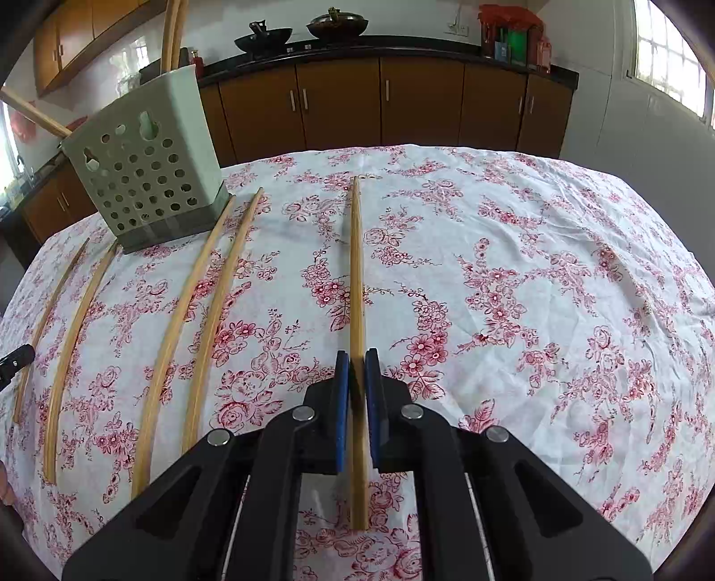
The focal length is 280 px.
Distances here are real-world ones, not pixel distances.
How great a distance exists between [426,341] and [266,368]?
0.270 ft

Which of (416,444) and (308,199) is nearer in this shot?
(416,444)

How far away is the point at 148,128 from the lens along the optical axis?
131mm

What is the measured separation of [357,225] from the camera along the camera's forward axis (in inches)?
7.79

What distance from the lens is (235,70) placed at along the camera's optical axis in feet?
2.835

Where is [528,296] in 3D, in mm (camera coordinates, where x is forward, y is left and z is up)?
(151, -109, -4)

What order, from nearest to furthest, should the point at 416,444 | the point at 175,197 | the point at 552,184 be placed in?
the point at 416,444
the point at 175,197
the point at 552,184

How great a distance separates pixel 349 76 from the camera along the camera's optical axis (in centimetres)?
96.4

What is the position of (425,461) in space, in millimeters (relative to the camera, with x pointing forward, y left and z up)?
(56, -16, -41)

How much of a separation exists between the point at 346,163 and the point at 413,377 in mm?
238

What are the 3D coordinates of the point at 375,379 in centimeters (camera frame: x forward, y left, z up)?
(9.4, -0.6, -3.2)

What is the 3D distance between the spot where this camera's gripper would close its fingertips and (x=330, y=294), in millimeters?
49

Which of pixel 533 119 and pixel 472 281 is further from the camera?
pixel 533 119

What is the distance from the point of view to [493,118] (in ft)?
3.660

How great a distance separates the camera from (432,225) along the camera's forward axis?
0.201 meters

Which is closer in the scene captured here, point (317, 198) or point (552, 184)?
point (317, 198)

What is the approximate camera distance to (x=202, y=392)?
0.120 metres

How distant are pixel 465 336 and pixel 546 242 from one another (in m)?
0.127

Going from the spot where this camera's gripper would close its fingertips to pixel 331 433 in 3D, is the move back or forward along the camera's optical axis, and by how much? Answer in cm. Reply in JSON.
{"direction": "back", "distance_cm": 6.0}

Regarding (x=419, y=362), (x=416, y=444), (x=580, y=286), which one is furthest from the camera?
(x=580, y=286)

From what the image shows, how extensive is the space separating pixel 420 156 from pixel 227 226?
224 mm

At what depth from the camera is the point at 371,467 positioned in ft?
0.321

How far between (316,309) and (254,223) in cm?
10.8

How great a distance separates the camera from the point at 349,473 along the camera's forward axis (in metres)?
0.096

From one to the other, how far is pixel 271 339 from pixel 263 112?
4.327 feet

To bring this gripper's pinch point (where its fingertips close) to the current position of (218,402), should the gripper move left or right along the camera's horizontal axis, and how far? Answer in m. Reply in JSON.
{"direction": "left", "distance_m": 0.070}

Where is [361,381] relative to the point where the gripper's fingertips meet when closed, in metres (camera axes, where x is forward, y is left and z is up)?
(-0.012, -0.001, -0.003)
